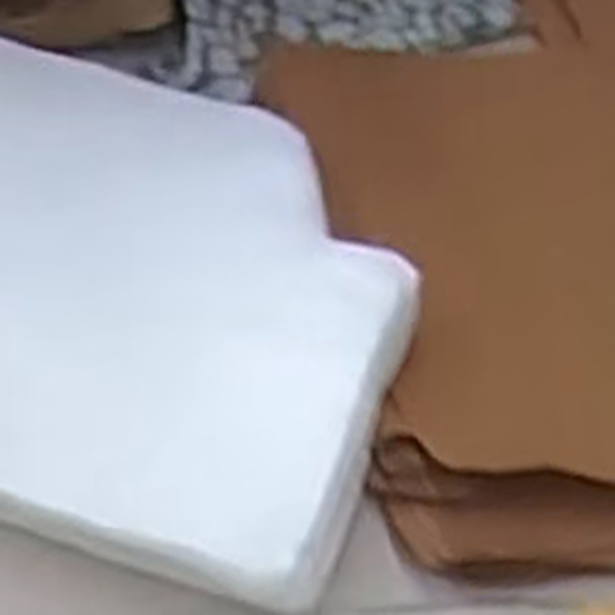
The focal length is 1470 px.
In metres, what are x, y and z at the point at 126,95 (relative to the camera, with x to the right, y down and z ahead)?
(-0.062, -0.073, 0.505)

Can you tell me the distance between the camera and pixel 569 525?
1.312 ft

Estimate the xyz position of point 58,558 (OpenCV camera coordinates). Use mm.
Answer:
(-66, 66, 391)

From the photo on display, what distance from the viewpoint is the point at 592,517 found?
40.2 centimetres

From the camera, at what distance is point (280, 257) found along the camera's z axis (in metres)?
0.437

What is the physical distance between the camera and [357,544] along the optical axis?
1.302 ft

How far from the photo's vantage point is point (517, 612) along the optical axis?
0.384m

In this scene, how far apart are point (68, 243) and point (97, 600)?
0.366ft

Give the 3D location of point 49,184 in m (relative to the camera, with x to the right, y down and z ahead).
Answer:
(-0.080, -0.038, 0.457)

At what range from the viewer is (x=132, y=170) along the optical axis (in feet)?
1.541

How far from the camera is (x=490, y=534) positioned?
396 mm

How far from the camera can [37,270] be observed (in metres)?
0.428

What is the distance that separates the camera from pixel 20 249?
1.424ft
